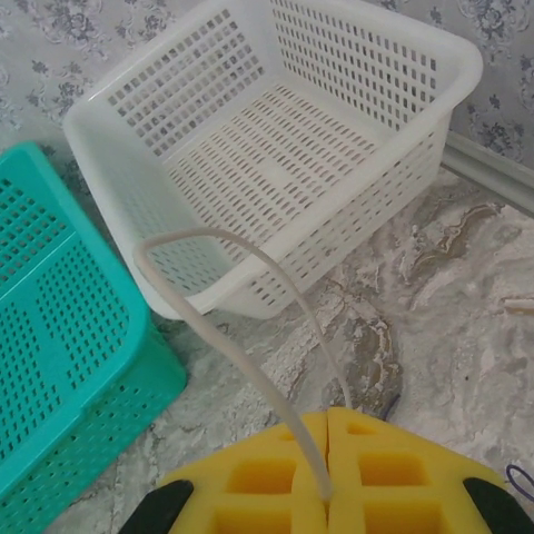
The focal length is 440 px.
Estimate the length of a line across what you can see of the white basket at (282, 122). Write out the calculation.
Real span ≈ 26.2 cm
Edge pixels: (121, 251), (408, 19)
Apparent span = √((408 − 121)² + (251 − 19)²) = 369 px
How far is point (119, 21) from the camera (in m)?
0.45
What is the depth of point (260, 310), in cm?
32.3
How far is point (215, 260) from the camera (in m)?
0.39
